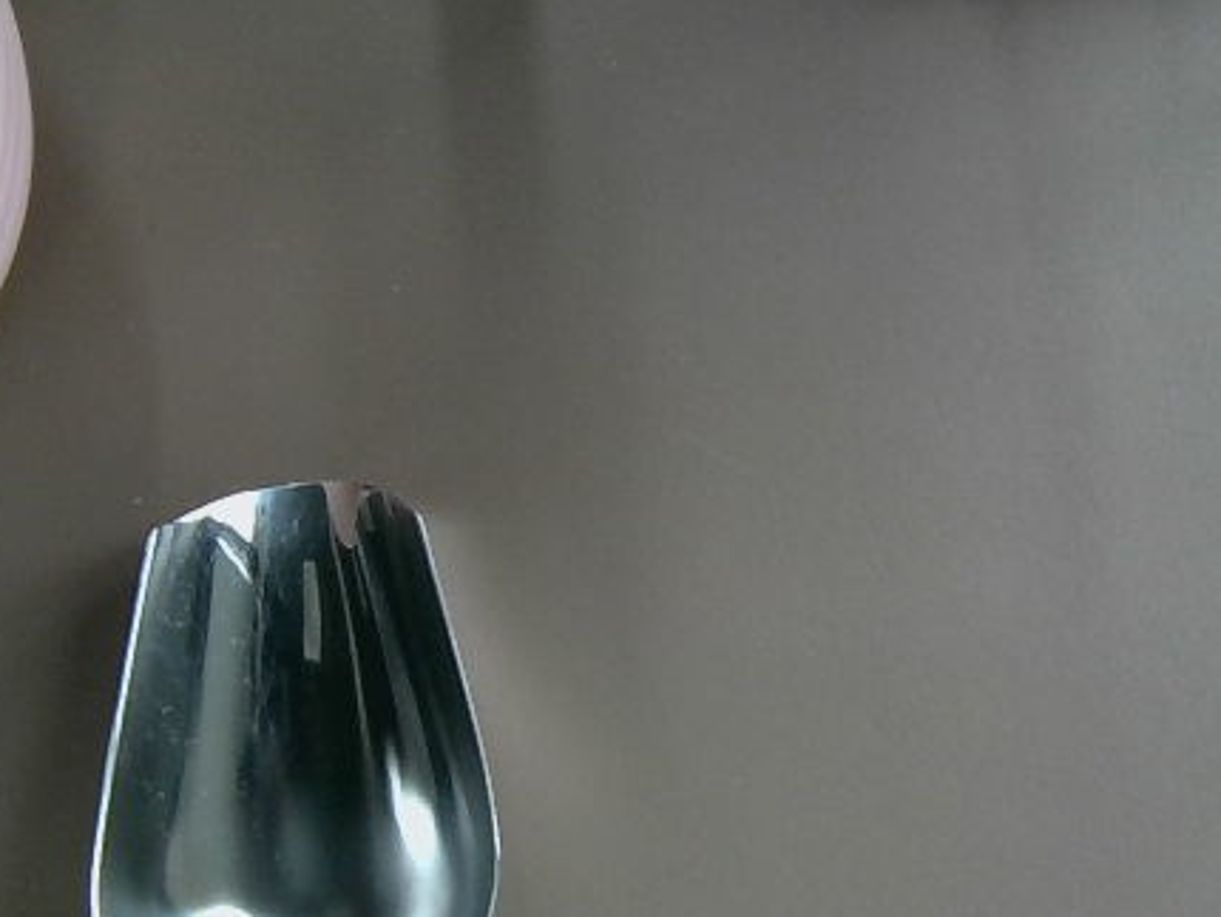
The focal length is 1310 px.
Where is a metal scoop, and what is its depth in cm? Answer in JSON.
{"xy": [296, 821], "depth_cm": 32.6}
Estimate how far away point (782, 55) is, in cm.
35.2
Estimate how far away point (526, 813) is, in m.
0.352
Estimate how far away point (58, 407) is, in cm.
35.2
